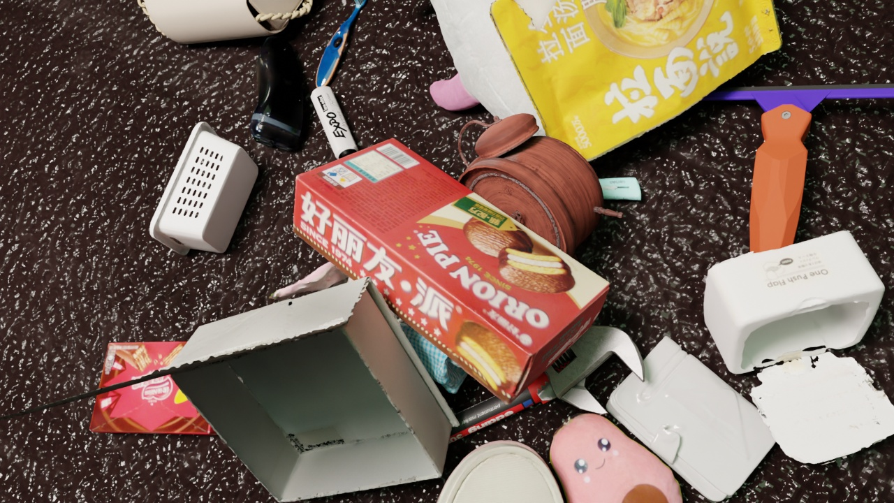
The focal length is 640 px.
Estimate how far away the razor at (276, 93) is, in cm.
70.8
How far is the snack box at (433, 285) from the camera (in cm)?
50.7
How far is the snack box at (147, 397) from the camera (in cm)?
63.3
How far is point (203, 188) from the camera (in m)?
0.640
